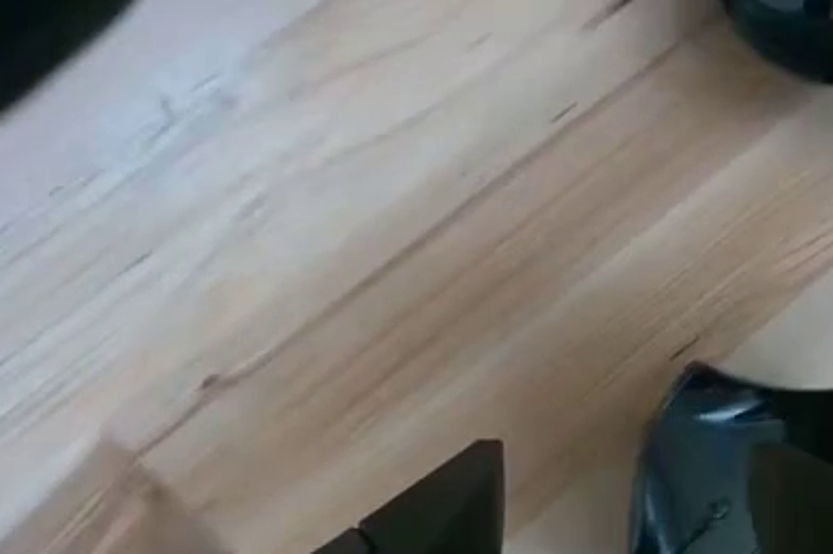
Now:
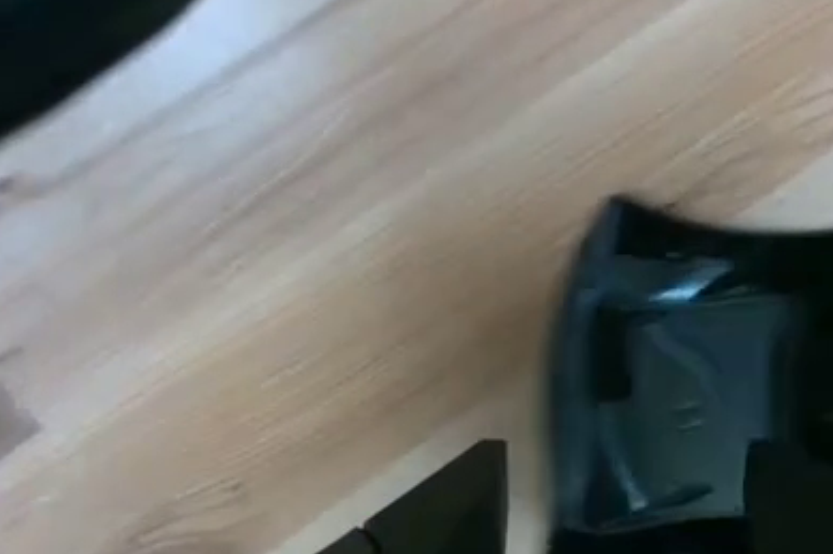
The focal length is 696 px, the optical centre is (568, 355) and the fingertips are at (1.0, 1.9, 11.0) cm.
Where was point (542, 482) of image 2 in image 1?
out of view
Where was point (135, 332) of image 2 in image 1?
[306, 472]
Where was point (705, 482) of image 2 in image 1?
out of view
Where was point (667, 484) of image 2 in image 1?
out of view
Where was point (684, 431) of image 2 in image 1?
[715, 520]
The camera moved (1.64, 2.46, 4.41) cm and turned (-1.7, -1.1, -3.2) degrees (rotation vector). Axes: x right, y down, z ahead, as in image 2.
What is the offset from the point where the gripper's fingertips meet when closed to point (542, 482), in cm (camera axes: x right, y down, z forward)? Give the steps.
Same point in image 1: out of view, so can't triangulate
Depth by eye ≈ 15.2 cm
Right of the camera = (x − centre x) × depth / focal length = (542 − 568) × 15.2 / 696 = -0.6 cm
Down from the camera = (y − centre y) × depth / focal length = (482 − 355) × 15.2 / 696 = 2.8 cm
Offset = (right, down, depth) − fingertips = (-0.6, 2.8, 15.2) − (1.0, 1.9, 11.0) = (-1.6, 0.9, 4.2) cm
Between the fingers? no
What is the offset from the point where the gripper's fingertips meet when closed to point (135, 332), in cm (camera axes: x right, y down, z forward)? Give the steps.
Same point in image 1: (306, 472)
Lens distortion: small
Without the rotation = (306, 472) rotated by (1.7, 1.1, 3.2) degrees = (317, 436)
Parallax in x = 317 − 135 = 182 px
Pixels from centre = 317 − 568 = -251 px
Depth = (focal length × move right − pixels from centre × move ahead) / parallax = (696 × 1.64 − (-251) × 4.41) / 182 = (1141.44 − (-1106.91)) / 182 = 2248.35 / 182 = 12.4 cm
Right of the camera = (x − centre x) × depth / focal length = (135 − 568) × 12.4 / 696 = -7.7 cm
Down from the camera = (y − centre y) × depth / focal length = (332 − 355) × 12.4 / 696 = -0.4 cm
Offset = (right, down, depth) − fingertips = (-7.7, -0.4, 12.4) − (1.0, 1.9, 11.0) = (-8.7, -2.3, 1.4) cm
Between the fingers? no
